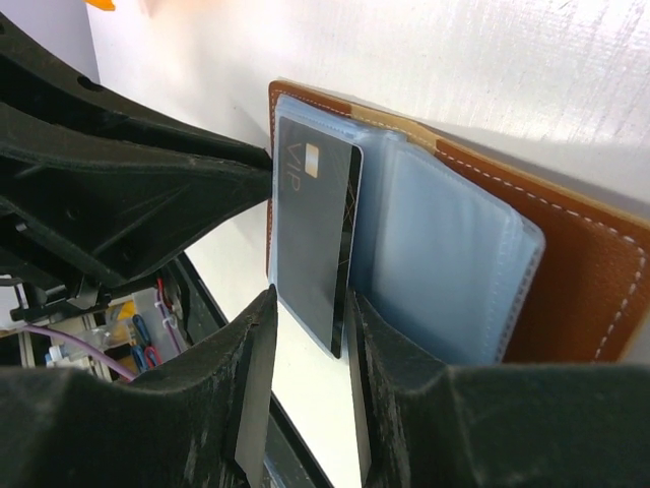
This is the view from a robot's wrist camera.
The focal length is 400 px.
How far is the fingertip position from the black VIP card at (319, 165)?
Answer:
approx 4.9 centimetres
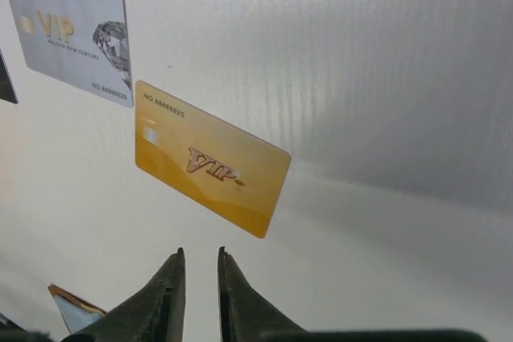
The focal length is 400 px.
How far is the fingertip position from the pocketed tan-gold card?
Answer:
approx 5.7 centimetres
